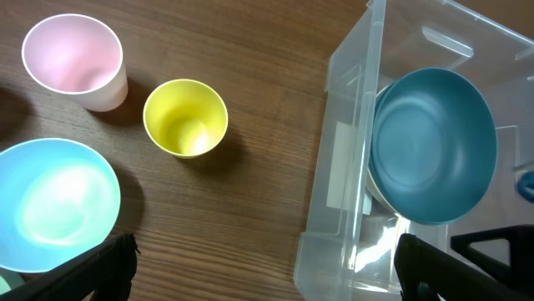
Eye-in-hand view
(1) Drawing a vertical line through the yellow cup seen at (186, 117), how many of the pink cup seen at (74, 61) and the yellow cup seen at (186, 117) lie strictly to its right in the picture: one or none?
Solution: none
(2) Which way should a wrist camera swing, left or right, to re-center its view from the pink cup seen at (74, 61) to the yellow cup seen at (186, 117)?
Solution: right
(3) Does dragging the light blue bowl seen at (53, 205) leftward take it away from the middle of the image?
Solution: yes
